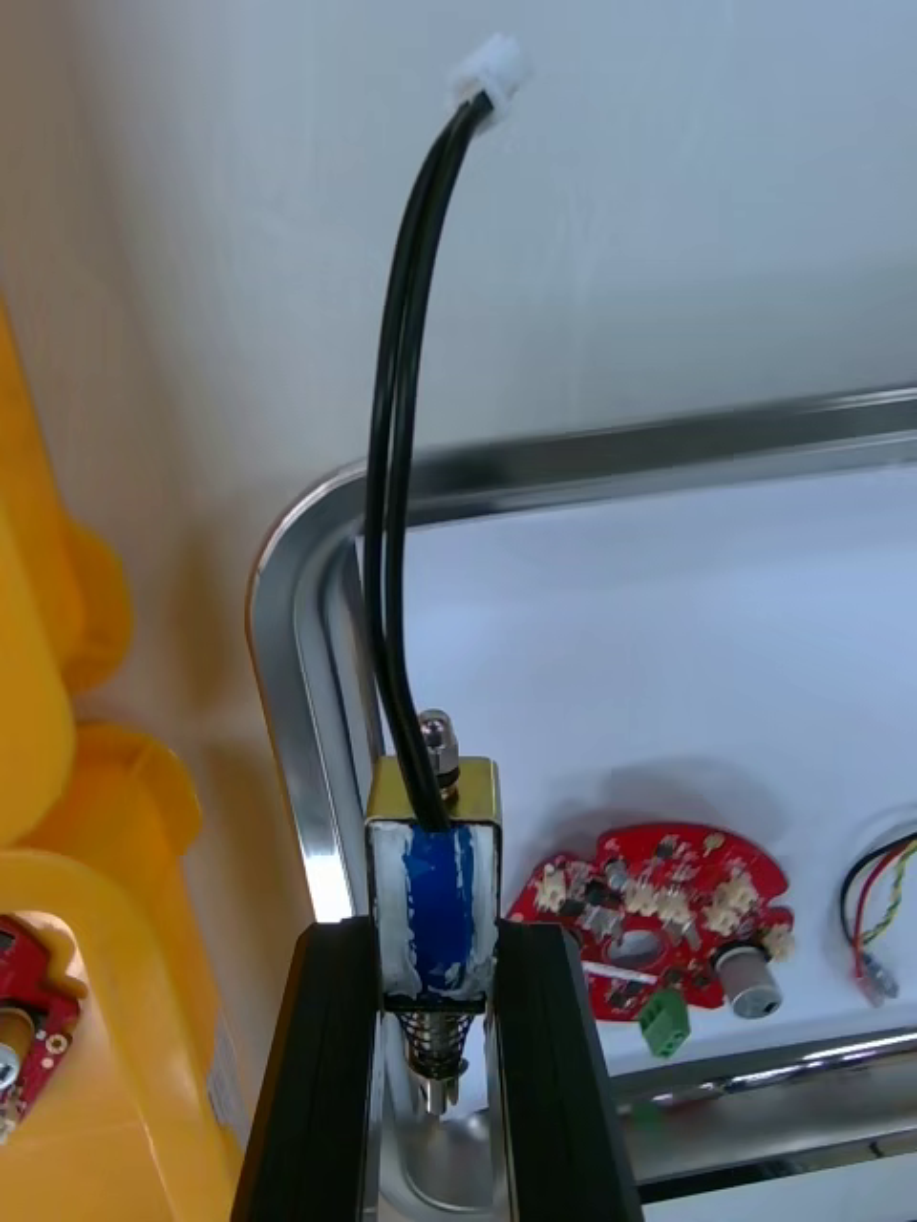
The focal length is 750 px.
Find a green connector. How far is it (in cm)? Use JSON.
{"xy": [663, 1024], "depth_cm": 24.4}
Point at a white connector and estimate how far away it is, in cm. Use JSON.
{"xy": [501, 69], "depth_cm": 16.6}
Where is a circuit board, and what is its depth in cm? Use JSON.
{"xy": [644, 909], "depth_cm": 22.4}
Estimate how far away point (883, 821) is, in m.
0.24
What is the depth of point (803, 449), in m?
0.17
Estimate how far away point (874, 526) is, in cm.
21.3
